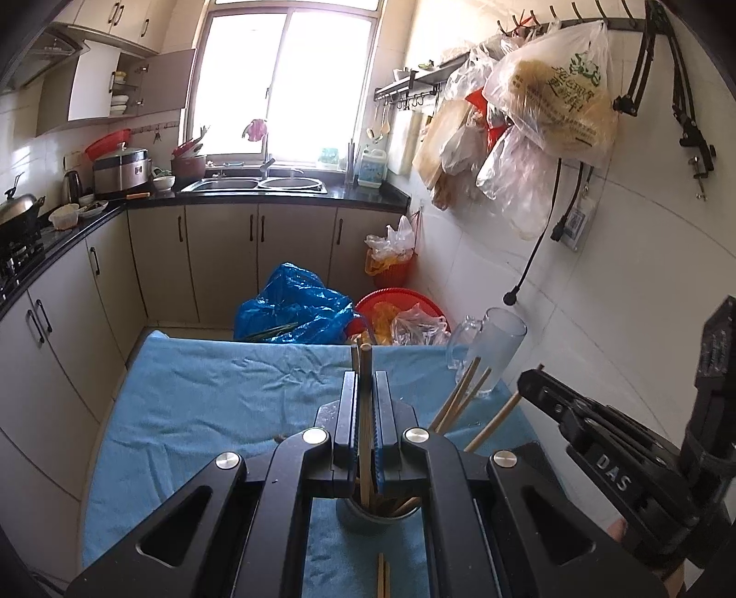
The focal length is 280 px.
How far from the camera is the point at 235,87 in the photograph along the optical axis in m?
1.249

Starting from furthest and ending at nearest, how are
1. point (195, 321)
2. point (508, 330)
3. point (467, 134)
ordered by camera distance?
point (195, 321)
point (467, 134)
point (508, 330)

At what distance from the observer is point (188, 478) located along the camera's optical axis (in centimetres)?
25.8

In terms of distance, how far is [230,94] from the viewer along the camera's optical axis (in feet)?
4.161

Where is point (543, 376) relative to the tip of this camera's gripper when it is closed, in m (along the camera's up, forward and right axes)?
(-0.009, 0.018, 0.112)

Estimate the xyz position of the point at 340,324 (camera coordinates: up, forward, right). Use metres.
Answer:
(-0.046, 0.706, -0.064)

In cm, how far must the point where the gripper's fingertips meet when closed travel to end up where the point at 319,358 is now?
37.9

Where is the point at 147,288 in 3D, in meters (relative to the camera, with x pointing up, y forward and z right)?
(0.103, 1.232, -1.219)

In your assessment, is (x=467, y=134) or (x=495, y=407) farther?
(x=467, y=134)

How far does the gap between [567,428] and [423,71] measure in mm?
1236

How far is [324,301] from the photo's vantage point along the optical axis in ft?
2.592

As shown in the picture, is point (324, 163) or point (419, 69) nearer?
point (419, 69)

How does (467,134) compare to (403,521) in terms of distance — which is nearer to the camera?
(403,521)

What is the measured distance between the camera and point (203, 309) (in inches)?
54.59

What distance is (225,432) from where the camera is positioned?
0.332 m

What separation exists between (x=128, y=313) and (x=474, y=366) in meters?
1.611

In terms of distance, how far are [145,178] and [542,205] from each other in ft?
5.541

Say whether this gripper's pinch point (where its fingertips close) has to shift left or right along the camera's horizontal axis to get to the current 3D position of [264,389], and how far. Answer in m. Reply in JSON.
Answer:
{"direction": "left", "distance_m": 0.160}

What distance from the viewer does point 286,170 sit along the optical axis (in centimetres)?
152.0

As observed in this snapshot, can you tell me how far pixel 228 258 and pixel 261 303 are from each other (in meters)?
0.658

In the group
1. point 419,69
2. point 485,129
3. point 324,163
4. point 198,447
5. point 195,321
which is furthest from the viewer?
point 324,163

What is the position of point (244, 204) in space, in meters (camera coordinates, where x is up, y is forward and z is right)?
(0.468, 1.147, -0.551)

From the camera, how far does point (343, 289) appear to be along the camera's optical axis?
1512 mm

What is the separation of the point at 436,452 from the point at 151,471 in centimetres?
38.8

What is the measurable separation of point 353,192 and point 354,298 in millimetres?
578

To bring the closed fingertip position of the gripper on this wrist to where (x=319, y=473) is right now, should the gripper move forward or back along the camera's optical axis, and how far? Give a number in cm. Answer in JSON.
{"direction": "back", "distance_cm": 6.3}

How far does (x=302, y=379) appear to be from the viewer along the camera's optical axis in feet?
1.474
